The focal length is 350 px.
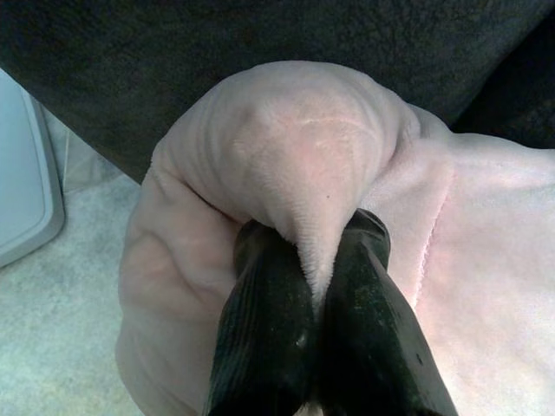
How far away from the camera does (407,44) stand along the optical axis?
0.379 ft

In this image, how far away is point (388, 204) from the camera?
10.1 centimetres

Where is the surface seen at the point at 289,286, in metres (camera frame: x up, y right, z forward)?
(-0.014, 0.001, 0.060)

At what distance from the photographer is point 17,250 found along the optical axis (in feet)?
1.118

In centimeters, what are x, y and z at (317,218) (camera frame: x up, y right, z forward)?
(-0.2, 0.7, 6.2)

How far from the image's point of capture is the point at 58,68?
4.64 inches

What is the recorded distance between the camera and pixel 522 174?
0.117 metres

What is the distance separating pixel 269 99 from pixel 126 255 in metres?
0.079

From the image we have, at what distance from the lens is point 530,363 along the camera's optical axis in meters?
0.094

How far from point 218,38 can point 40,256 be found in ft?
1.160

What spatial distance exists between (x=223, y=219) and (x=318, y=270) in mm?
45

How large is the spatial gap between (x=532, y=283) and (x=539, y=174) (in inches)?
1.54

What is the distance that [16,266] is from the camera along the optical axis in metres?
0.348

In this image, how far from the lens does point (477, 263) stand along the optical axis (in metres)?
0.104

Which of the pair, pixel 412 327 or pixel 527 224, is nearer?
pixel 412 327

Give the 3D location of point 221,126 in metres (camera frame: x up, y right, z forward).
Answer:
(0.019, -0.014, 0.081)

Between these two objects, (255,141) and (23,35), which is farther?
(23,35)

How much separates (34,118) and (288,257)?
1.419ft

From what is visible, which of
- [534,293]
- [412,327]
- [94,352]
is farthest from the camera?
[94,352]

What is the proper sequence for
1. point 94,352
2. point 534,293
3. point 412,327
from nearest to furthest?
point 412,327, point 534,293, point 94,352

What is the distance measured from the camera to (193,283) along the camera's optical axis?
0.327 ft

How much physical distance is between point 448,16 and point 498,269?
8.1cm

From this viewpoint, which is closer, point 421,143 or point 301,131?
point 301,131
